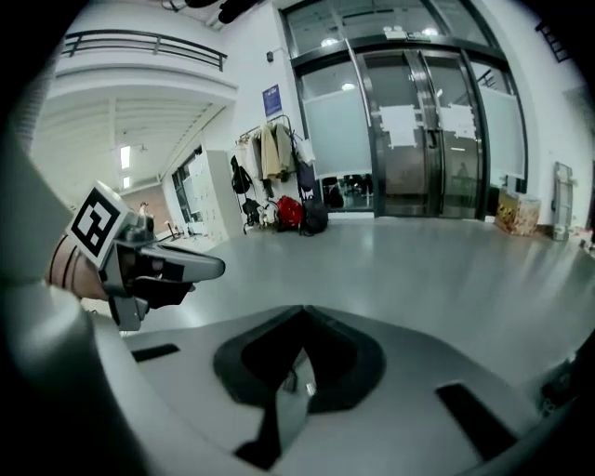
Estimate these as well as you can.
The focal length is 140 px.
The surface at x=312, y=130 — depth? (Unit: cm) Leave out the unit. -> 191.3
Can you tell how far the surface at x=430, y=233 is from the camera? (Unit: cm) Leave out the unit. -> 121.6
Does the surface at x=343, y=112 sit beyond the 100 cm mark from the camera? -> Yes
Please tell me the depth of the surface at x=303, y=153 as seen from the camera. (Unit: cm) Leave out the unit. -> 152.7
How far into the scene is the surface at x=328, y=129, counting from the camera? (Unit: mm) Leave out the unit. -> 1815
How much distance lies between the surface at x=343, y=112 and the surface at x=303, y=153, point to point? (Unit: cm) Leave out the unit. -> 101.8
